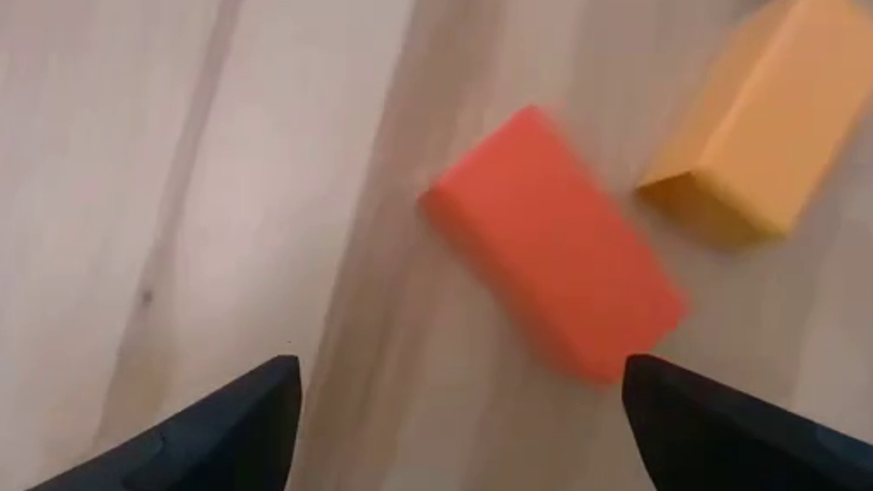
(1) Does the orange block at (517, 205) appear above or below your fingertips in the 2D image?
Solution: In the 2D image, the orange block at (517, 205) is above the fingertips.
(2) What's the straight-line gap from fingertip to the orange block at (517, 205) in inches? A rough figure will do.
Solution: It's 2 inches.
